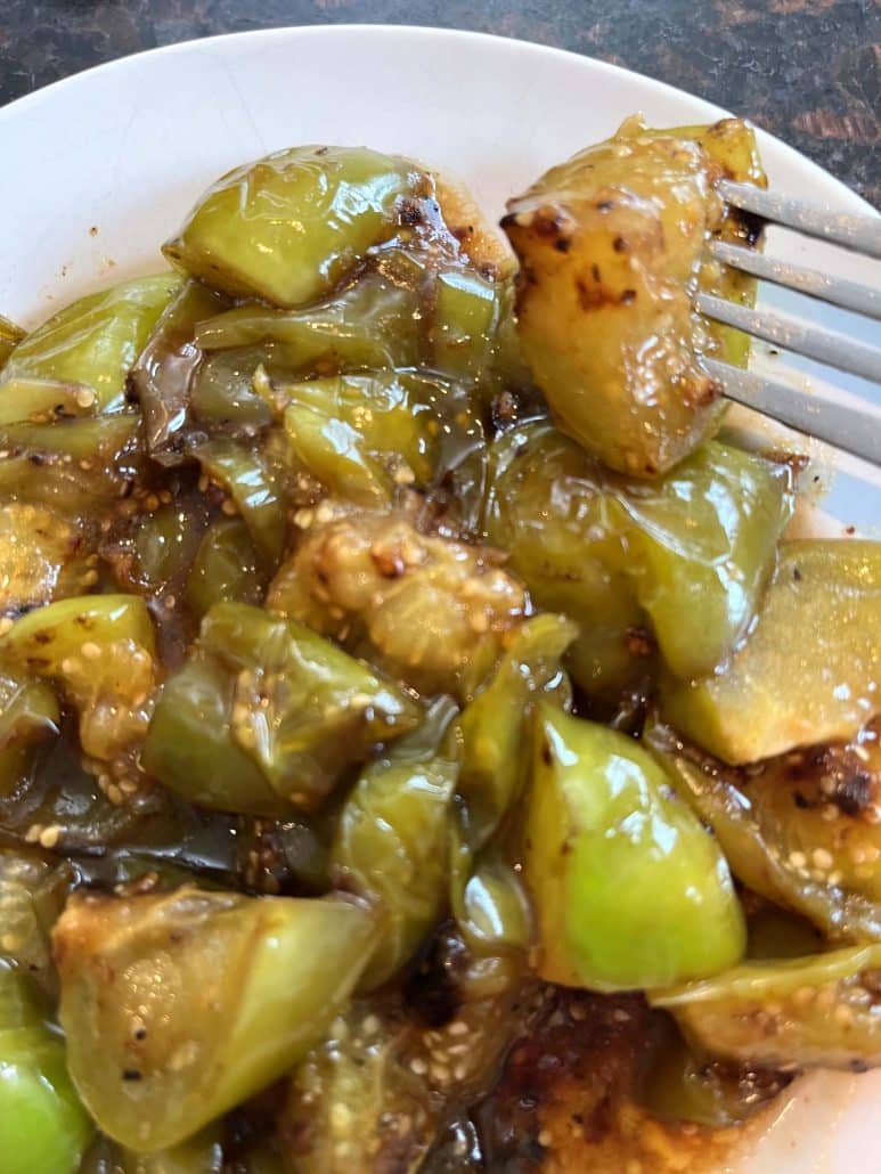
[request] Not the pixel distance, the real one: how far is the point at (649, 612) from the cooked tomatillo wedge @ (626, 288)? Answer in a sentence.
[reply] In the real scene, the point at (649, 612) and the cooked tomatillo wedge @ (626, 288) are separated by 1.7 in, point to point.
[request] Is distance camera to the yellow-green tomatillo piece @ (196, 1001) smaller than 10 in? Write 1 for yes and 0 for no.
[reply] 1
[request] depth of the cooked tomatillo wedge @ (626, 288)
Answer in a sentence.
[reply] Measured from the camera, the cooked tomatillo wedge @ (626, 288) is 8.1 in away.
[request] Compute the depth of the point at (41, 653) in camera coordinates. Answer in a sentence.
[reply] The point at (41, 653) is at a depth of 8.5 in.
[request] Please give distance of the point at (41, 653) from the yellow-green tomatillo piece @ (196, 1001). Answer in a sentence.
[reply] In the real scene, the point at (41, 653) and the yellow-green tomatillo piece @ (196, 1001) are separated by 2.1 in, point to point.
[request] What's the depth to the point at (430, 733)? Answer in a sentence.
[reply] Relative to the camera, the point at (430, 733) sits at a depth of 8.2 in.
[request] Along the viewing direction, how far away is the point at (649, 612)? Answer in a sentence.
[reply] The range from the camera to the point at (649, 612) is 8.3 in.
